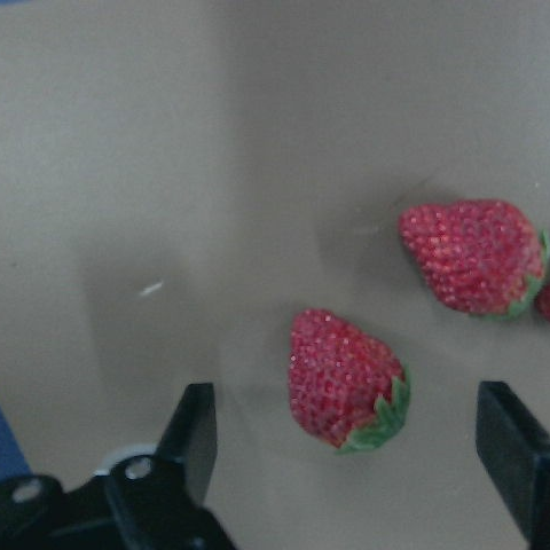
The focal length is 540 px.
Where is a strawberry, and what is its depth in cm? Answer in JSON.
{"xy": [348, 383], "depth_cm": 13.4}
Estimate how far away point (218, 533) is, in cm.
7.9
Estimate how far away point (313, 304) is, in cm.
15.0
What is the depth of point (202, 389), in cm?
14.5
